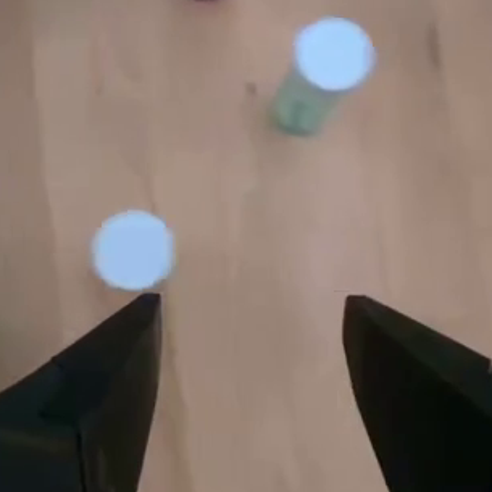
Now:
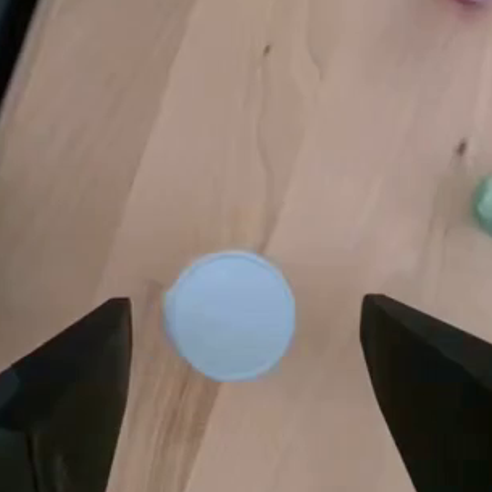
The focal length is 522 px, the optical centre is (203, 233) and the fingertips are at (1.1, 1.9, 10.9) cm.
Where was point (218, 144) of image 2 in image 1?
[92, 159]
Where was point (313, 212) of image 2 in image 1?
[175, 174]
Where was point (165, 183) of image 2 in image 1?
[69, 201]
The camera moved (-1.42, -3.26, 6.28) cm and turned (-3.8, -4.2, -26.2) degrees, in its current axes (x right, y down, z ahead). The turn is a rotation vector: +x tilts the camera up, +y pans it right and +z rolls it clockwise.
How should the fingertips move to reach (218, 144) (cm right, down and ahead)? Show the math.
Same point in image 1: (92, 159)
Lens distortion: small
Corrected for the turn = (92, 159) rotated by (3.8, 4.2, 26.2) degrees = (181, 92)
Disparity in y = 92 - 144 = -52 px
Pixels from centre = 92 - 233 = -141 px
Depth = (focal length * move down - pixels from centre * move ahead) / disparity = (522 * (-3.26) - (-141) * 6.28) / (-52) = (-1701.72 - (-885.48)) / (-52) = -816.24 / (-52) = 15.7 cm
Right of the camera = (x - centre x) * depth / focal length = (218 - 203) * 15.7 / 522 = 0.5 cm
Down from the camera = (y - centre y) * depth / focal length = (144 - 233) * 15.7 / 522 = -2.7 cm
From the fingertips = (right, down, depth) - fingertips = (0.5, -2.7, 15.7) - (1.1, 1.9, 10.9) = (-0.6, -4.6, 4.8) cm
Is that point where the fingertips would close? no
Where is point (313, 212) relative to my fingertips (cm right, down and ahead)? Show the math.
Same point in image 1: (175, 174)
Lens distortion: small
Corrected for the turn = (175, 174) rotated by (3.8, 4.2, 26.2) degrees = (249, 142)
Disparity in y = 142 - 212 = -70 px
Pixels from centre = 142 - 233 = -91 px
Depth = (focal length * move down - pixels from centre * move ahead) / disparity = (522 * (-3.26) - (-91) * 6.28) / (-70) = (-1701.72 - (-571.48)) / (-70) = -1130.24 / (-70) = 16.1 cm
Right of the camera = (x - centre x) * depth / focal length = (313 - 203) * 16.1 / 522 = 3.4 cm
Down from the camera = (y - centre y) * depth / focal length = (212 - 233) * 16.1 / 522 = -0.6 cm
From the fingertips = (right, down, depth) - fingertips = (3.4, -0.6, 16.1) - (1.1, 1.9, 10.9) = (2.3, -2.5, 5.2) cm
Is that point where the fingertips would close? no
